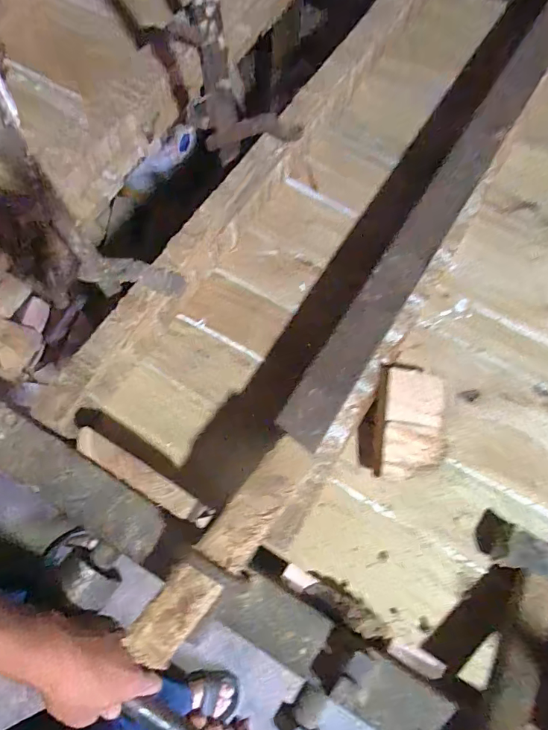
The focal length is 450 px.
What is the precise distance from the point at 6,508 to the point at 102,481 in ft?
3.236

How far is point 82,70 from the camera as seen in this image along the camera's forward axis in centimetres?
81.4

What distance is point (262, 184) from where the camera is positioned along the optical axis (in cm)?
60.8

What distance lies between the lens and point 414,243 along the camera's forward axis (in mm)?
509

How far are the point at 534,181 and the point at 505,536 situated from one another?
50.0cm

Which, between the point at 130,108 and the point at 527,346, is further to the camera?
the point at 130,108

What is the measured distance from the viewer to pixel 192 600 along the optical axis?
1.156 ft

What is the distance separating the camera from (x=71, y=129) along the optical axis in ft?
2.135

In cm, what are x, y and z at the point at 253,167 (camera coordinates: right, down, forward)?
(-2.5, -24.7, 59.8)

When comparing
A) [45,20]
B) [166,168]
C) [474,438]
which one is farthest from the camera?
[166,168]

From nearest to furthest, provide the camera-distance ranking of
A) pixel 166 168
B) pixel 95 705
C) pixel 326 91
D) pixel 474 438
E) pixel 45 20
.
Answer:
pixel 95 705, pixel 474 438, pixel 326 91, pixel 45 20, pixel 166 168

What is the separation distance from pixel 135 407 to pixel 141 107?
454 mm

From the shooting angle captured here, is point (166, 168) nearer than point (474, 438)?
No

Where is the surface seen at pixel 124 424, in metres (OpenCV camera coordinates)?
(-0.165, 0.067, 0.497)

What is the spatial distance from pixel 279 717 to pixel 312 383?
0.330 metres

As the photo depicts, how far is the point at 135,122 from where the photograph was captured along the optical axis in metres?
0.686

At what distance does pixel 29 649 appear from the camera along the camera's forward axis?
341mm

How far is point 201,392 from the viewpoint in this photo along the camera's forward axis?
526mm

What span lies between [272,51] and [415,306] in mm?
882

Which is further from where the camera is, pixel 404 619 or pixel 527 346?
pixel 527 346

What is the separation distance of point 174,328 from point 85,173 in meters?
0.268

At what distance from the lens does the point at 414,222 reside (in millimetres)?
518

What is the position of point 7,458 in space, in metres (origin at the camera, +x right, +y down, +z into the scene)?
(-0.264, 0.095, 0.443)
